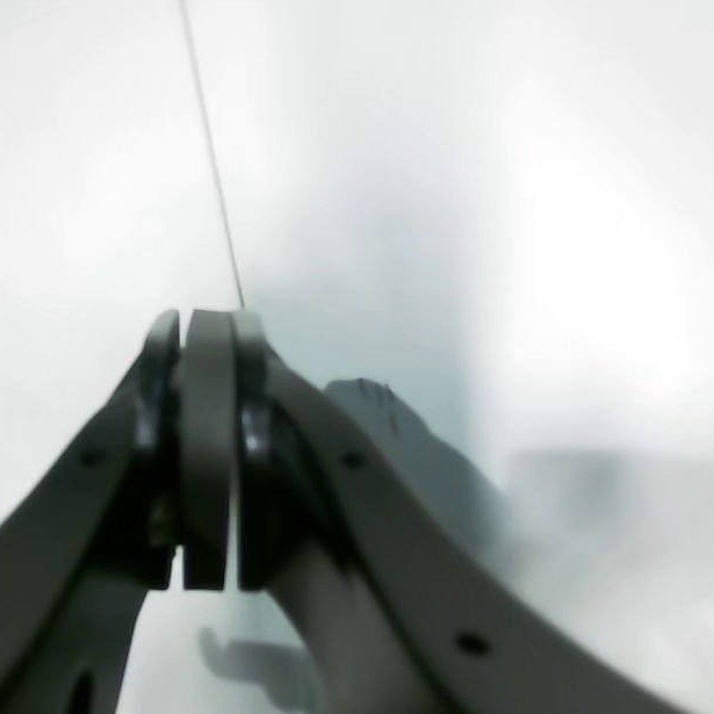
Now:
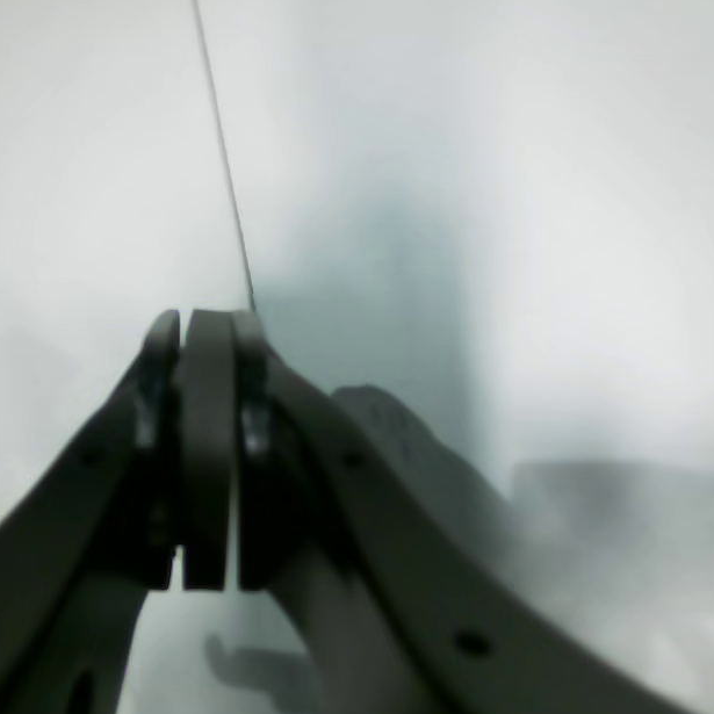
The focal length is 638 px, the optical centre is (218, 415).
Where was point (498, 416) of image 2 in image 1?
[490, 411]
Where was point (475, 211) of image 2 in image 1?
[462, 209]
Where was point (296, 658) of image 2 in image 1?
[292, 652]
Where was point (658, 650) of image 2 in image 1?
[654, 639]
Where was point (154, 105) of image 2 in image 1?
[140, 108]
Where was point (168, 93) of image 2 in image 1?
[153, 97]
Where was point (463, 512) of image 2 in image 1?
[458, 508]
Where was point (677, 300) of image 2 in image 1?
[663, 292]
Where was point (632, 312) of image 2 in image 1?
[619, 306]
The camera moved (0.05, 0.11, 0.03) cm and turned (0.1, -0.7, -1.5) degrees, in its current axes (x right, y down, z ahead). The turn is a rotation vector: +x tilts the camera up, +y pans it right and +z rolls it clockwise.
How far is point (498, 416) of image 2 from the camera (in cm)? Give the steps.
Same point in image 1: (490, 411)
Lens distortion: small
With the camera's turn undone = (490, 411) rotated by (-0.1, 0.7, 1.5) degrees = (499, 419)
Parallax in y = 419 − 416 = 3 px, too small to triangulate
Depth by eye ≈ 16.5 cm
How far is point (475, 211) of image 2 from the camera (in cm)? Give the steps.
Same point in image 1: (462, 209)
Lens distortion: small
With the camera's turn undone = (462, 209) rotated by (-0.1, 0.7, 1.5) degrees = (476, 216)
Parallax in y = 216 − 211 = 5 px, too small to triangulate
Depth by eye ≈ 16.0 cm
